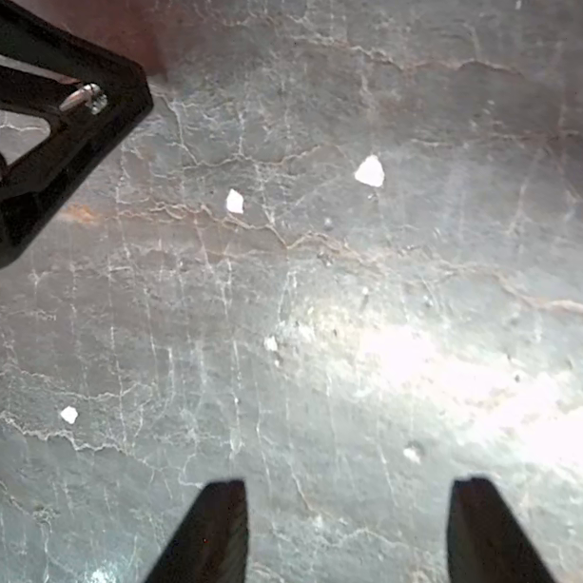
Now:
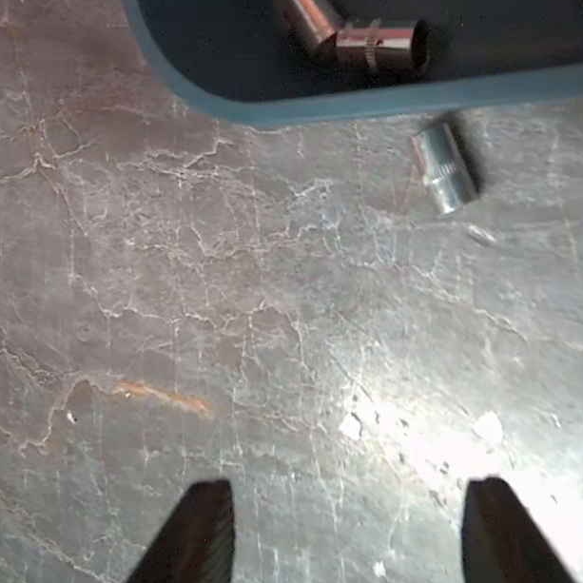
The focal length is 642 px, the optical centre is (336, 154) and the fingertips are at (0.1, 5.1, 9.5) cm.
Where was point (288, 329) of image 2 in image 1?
[165, 112]
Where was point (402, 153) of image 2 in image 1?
out of view
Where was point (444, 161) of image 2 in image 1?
out of view
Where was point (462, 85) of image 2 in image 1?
out of view
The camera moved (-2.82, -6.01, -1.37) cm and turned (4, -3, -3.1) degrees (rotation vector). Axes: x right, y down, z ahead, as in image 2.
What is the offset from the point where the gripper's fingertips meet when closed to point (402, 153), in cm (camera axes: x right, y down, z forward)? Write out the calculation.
In image 1: out of view, so can't triangulate
Depth by eye ≈ 21.0 cm
Right of the camera = (x − centre x) × depth / focal length = (402 − 336) × 21.0 / 642 = 2.2 cm
Down from the camera = (y − centre y) × depth / focal length = (153 − 154) × 21.0 / 642 = 0.0 cm
From the fingertips = (right, down, depth) − fingertips = (2.2, 0.0, 21.0) − (0.1, 5.1, 9.5) = (2.1, -5.1, 11.5) cm
Between the fingers? no
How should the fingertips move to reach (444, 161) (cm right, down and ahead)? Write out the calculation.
In image 1: out of view, so can't triangulate
Depth by eye ≈ 19.1 cm
Right of the camera = (x − centre x) × depth / focal length = (444 − 336) × 19.1 / 642 = 3.2 cm
Down from the camera = (y − centre y) × depth / focal length = (161 − 154) × 19.1 / 642 = 0.2 cm
From the fingertips = (right, down, depth) − fingertips = (3.2, 0.2, 19.1) − (0.1, 5.1, 9.5) = (3.1, -4.9, 9.6) cm
Between the fingers? no
